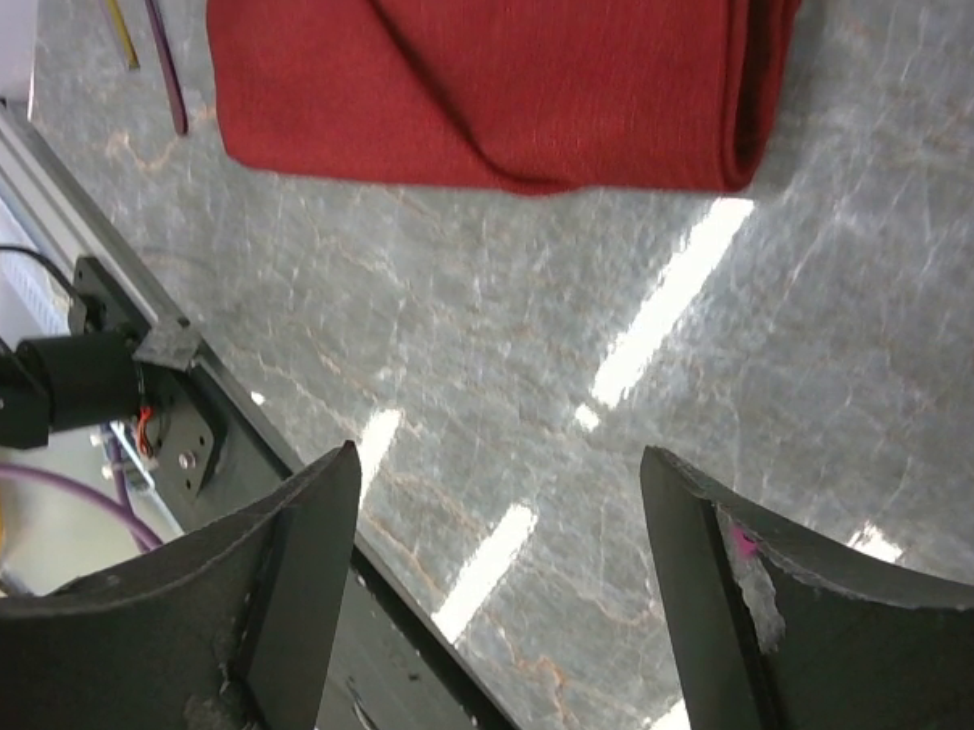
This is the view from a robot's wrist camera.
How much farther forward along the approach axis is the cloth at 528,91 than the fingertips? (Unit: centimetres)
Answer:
Roughly 11.9 centimetres.
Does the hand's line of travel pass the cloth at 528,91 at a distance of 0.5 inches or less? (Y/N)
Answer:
N.
